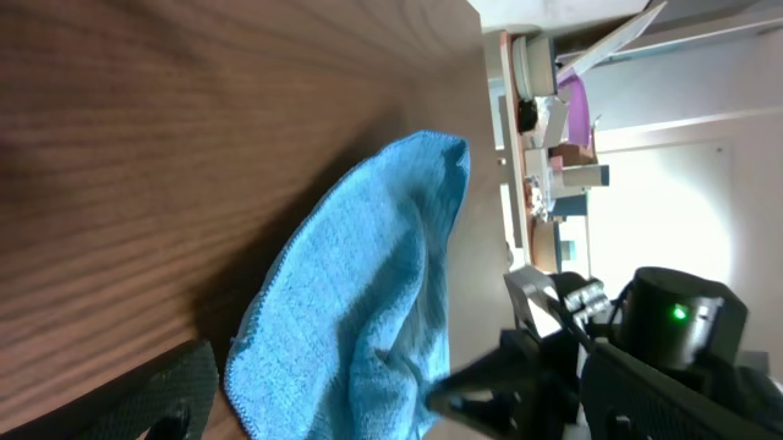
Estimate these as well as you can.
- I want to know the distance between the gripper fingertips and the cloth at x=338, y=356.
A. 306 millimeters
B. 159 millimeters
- B.
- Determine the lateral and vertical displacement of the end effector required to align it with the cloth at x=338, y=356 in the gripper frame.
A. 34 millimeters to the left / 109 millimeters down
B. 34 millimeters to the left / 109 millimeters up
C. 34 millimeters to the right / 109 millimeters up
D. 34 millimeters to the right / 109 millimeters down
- A.
